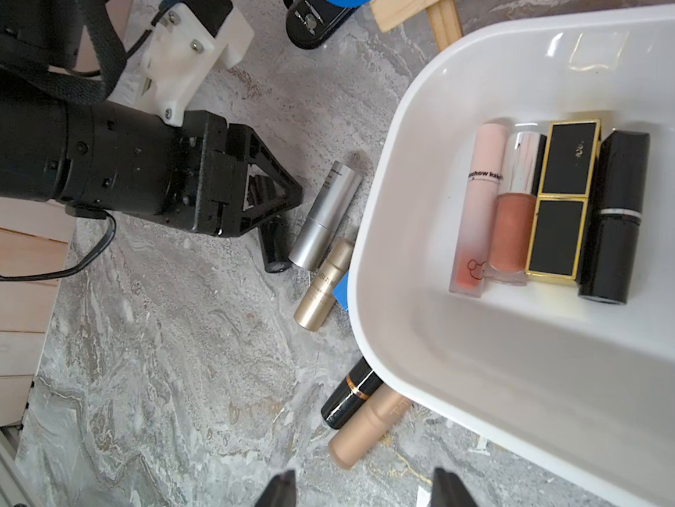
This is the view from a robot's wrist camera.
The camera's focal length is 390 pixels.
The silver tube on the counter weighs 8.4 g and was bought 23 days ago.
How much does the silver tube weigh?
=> The silver tube weighs 8.4 g.
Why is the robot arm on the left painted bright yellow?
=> It isn't yellow; the arm on the left is mostly black.
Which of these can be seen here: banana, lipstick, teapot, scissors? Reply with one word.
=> Lipstick
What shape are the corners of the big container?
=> Smoothly rounded
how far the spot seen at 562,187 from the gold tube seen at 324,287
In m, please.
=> 0.156 metres
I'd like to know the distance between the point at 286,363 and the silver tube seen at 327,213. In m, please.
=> 0.113 metres
